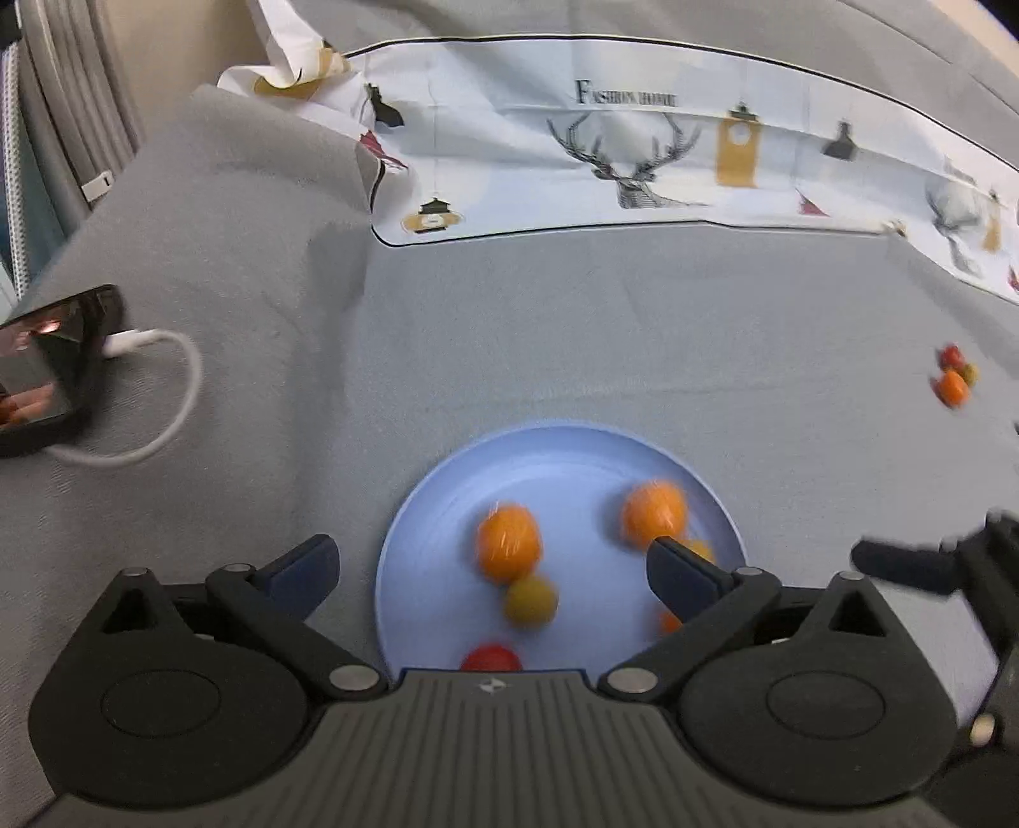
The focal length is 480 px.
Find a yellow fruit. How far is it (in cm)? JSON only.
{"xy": [530, 599], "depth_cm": 22.2}
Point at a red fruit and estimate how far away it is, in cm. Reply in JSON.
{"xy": [490, 658], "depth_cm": 20.4}
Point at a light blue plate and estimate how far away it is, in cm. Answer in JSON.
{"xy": [446, 485], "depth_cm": 26.5}
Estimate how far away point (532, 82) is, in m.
0.427
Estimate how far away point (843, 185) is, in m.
0.484
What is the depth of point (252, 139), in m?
0.249
